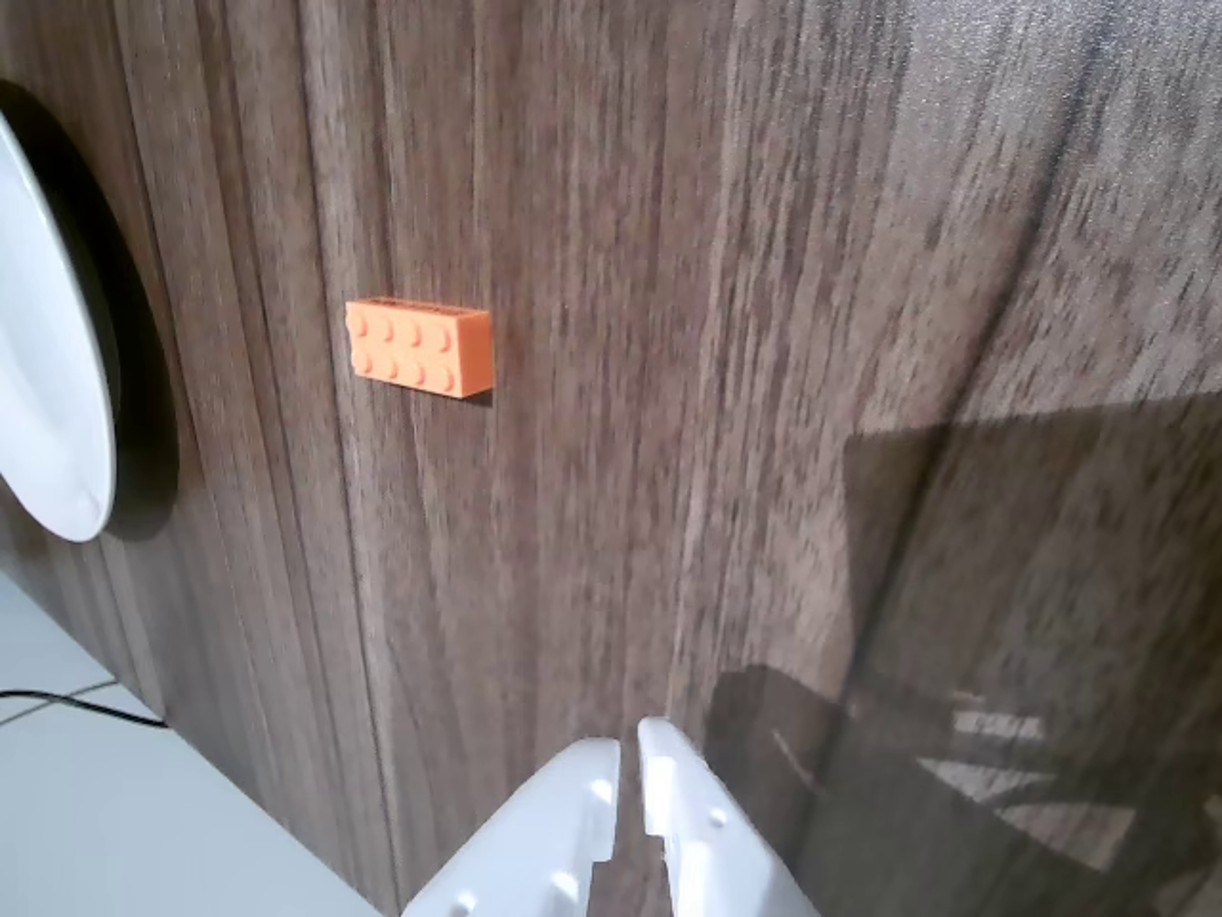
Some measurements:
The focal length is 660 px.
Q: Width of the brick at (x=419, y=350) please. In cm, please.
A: 2
